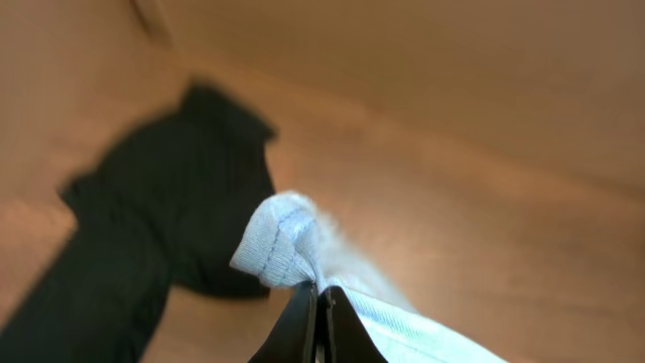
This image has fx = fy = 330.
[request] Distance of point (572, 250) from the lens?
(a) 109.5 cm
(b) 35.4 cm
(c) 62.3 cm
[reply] (c)
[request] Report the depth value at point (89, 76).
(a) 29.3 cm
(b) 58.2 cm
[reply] (b)
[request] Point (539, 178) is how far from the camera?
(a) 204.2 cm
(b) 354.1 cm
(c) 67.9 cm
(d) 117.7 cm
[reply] (c)
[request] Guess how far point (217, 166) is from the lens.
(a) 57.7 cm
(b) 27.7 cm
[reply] (a)
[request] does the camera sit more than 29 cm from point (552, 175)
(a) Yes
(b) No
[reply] (a)
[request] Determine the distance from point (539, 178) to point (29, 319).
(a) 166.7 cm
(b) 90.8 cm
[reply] (b)
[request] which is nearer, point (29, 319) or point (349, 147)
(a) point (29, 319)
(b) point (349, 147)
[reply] (a)
